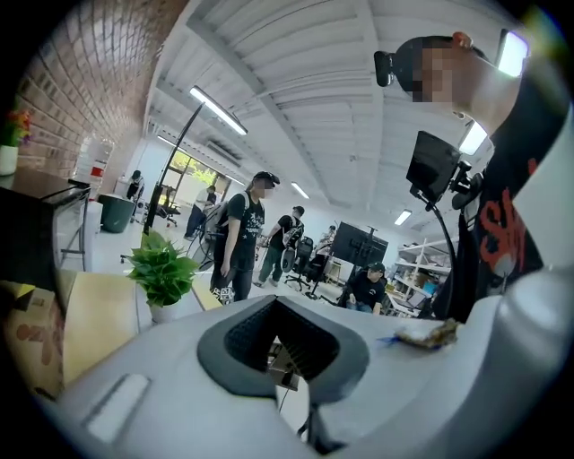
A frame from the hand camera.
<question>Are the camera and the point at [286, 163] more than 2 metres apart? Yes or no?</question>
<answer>yes</answer>
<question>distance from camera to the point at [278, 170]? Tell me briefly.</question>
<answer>4.39 metres.</answer>
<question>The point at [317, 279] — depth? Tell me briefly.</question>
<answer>Approximately 2.99 metres.</answer>
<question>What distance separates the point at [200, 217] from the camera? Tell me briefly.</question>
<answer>Maybe 3.15 metres.</answer>
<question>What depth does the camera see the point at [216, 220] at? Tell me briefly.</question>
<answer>About 1.06 metres from the camera.</answer>
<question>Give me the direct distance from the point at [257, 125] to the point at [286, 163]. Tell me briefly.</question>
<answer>Best guess: 1.44 metres.</answer>
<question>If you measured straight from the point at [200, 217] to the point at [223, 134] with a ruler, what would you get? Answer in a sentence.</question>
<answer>The distance is about 2.17 metres.</answer>
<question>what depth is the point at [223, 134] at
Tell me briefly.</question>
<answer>Somewhere near 2.75 metres.</answer>
